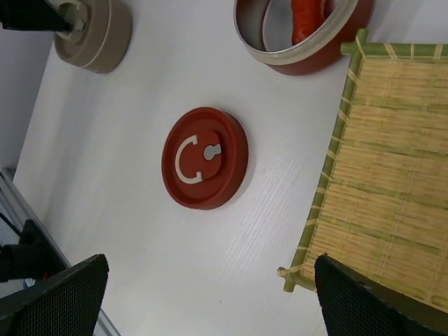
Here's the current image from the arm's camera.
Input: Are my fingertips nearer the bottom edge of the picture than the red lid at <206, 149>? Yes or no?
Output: Yes.
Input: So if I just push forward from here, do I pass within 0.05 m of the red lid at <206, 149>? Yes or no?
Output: no
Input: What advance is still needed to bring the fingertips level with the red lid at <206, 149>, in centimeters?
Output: Around 22.0 cm to go.
